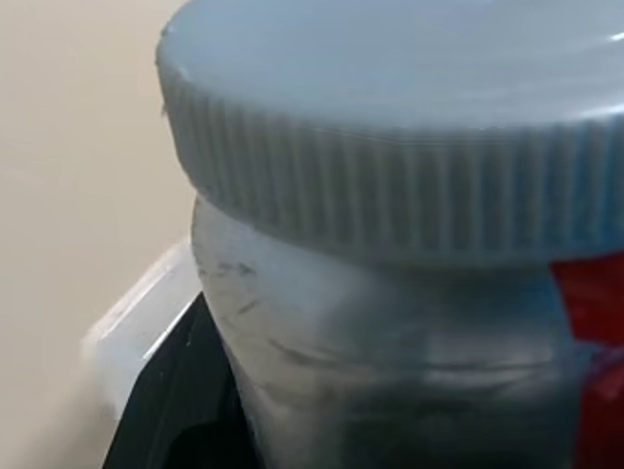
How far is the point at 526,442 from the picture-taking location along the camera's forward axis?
0.209 feet

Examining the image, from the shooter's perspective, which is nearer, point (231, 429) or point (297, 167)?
point (297, 167)

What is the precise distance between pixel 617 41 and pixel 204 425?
0.058m

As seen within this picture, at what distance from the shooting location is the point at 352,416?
68mm

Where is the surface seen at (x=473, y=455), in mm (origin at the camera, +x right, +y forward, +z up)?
(15, 65, -20)

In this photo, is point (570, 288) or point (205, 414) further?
point (205, 414)

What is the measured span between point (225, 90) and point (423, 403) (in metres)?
0.032

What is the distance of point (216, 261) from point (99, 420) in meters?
0.169

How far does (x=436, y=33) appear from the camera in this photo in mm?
64

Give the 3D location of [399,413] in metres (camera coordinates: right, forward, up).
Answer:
(0.008, 0.065, -0.016)

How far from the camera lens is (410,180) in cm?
5.3

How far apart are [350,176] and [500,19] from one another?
0.080 ft

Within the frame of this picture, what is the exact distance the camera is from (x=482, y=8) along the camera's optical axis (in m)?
0.069

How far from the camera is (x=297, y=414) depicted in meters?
0.072

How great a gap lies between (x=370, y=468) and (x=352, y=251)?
0.024 metres

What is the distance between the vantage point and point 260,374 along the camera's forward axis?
0.074 meters

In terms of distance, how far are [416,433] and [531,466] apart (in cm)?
1.1

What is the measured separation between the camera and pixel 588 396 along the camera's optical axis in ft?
0.202

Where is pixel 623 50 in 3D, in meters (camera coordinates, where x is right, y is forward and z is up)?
(0.026, 0.058, 0.016)

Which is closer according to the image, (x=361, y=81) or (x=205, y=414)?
(x=361, y=81)

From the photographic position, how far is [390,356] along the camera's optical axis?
63 millimetres
